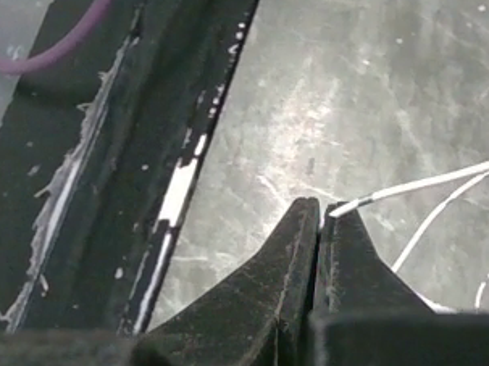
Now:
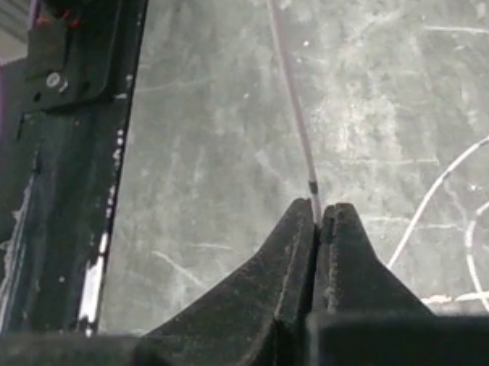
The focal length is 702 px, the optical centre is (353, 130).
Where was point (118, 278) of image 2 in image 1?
[211, 190]
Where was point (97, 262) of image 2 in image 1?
[190, 163]
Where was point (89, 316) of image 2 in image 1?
[171, 220]
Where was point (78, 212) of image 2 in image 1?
[175, 97]
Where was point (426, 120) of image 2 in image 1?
out of view
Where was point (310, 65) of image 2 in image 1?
[481, 35]
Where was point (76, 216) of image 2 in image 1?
[173, 102]
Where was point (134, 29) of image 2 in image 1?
out of view
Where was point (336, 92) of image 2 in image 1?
out of view
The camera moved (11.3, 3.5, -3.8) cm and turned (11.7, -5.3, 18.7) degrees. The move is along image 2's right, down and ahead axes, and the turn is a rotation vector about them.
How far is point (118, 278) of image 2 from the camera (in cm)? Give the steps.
Same point in image 1: (211, 190)
Lens distortion: small
Without the rotation = (211, 190) rotated by (-11.7, 5.3, -18.7) degrees = (323, 369)
Shift in x = 323 − 118 = 205 px
Pixels from centre = 323 − 353 = -30 px
Depth = (focal length × move right − pixels from centre × move ahead) / shift = (702 × 11.3 − (-30) × (-3.8)) / 205 = (7932.6 − 114) / 205 = 7818.6 / 205 = 38.1 cm
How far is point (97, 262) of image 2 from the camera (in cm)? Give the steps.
Same point in image 1: (190, 163)
Lens distortion: small
Without the rotation = (190, 163) rotated by (-11.7, 5.3, -18.7) degrees = (295, 348)
Shift in x = 295 − 97 = 198 px
Pixels from centre = 295 − 353 = -58 px
Depth = (focal length × move right − pixels from centre × move ahead) / shift = (702 × 11.3 − (-58) × (-3.8)) / 198 = (7932.6 − 220.4) / 198 = 7712.2 / 198 = 39.0 cm
